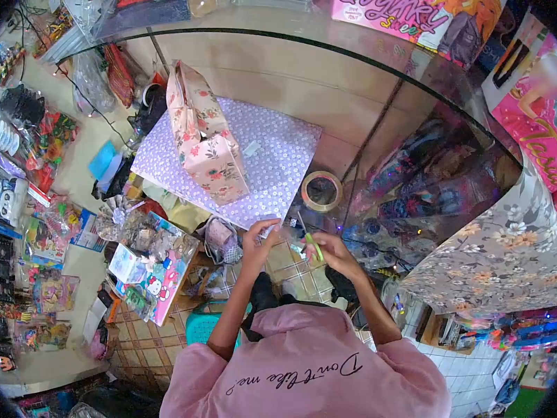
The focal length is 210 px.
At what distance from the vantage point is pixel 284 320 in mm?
444

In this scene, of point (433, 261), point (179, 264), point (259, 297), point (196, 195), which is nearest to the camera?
point (433, 261)

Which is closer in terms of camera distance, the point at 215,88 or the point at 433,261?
the point at 433,261

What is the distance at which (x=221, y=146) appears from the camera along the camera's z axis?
0.984 feet

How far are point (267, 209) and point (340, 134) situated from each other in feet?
0.938

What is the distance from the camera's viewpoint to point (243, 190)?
47.4 cm

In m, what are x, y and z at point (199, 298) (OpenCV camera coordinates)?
(-0.538, 0.618, 1.303)

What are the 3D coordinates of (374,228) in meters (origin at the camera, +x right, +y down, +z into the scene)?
(0.314, 0.064, 0.647)

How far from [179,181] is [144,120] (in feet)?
0.840

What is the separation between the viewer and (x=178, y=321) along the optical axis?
133.2cm

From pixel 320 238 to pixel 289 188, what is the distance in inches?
5.62

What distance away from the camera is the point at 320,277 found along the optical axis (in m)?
1.445

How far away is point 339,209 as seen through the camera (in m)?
0.739

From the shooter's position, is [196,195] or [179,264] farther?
[179,264]

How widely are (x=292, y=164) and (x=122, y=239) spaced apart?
827 mm

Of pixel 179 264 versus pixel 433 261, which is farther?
pixel 179 264

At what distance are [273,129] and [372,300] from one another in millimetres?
480

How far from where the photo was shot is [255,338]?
14.61 inches

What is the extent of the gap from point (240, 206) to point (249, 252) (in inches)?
5.06

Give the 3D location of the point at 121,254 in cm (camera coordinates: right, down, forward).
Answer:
(-73.4, 21.3, 78.7)

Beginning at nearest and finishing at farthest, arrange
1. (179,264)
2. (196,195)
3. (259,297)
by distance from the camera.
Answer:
(196,195) < (179,264) < (259,297)

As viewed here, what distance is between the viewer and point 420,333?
1240 mm

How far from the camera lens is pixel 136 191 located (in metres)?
0.982
